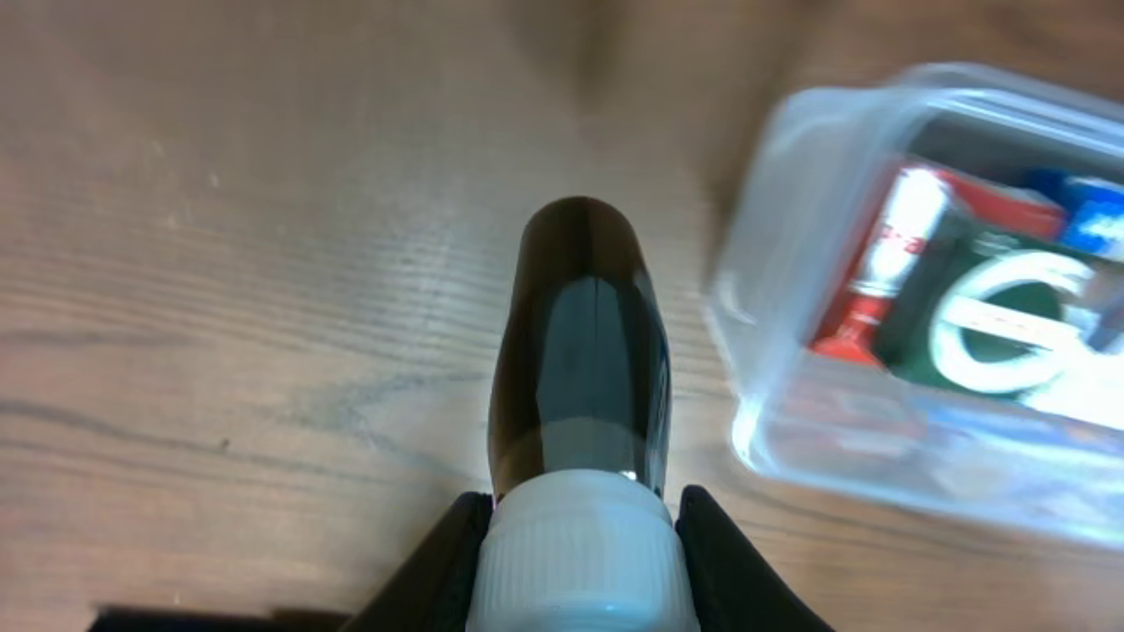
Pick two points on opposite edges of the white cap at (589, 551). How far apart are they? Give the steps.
Real size: about 2.8 cm
Edges: (482, 551), (682, 551)
Size in the image = 682 - 482 = 200 px
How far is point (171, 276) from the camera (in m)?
0.260
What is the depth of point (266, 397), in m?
0.290
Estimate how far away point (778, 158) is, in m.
0.245
